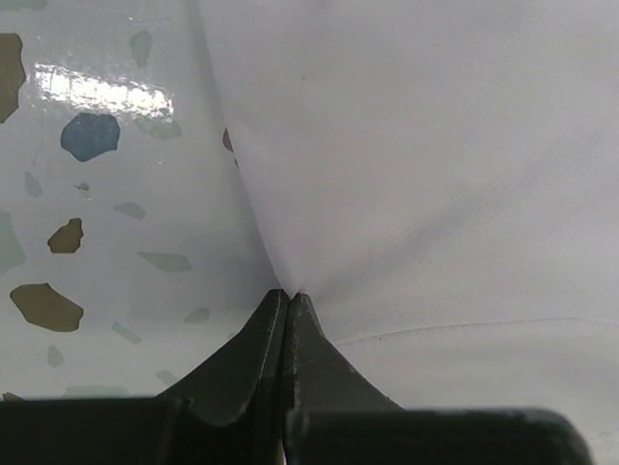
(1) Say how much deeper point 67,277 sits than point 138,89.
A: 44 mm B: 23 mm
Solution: B
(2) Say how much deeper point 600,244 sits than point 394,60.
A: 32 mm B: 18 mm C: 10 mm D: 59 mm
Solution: A
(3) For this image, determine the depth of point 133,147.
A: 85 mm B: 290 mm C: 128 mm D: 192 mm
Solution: C
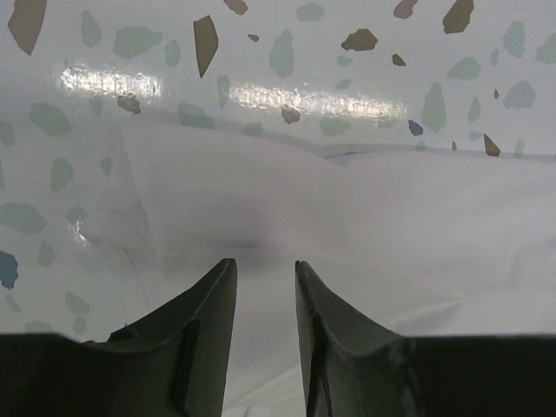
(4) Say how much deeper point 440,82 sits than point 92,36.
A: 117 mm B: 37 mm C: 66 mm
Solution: B
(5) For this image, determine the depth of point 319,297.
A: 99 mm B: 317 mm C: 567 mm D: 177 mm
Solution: A
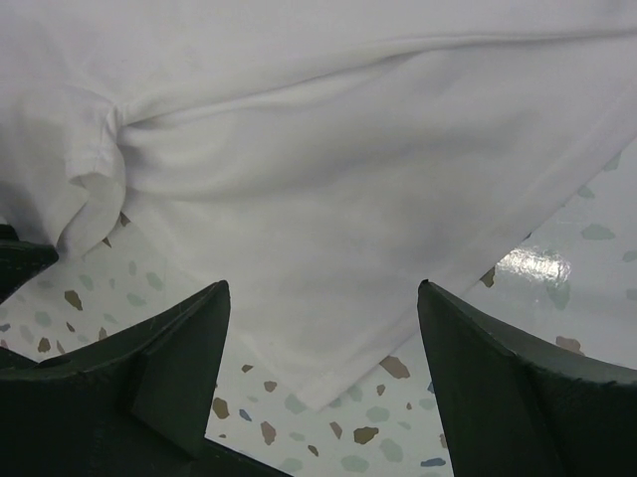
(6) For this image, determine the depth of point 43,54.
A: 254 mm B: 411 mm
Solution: A
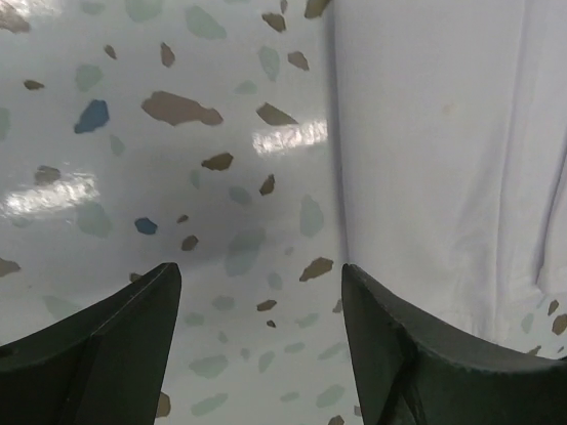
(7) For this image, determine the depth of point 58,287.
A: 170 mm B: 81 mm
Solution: A
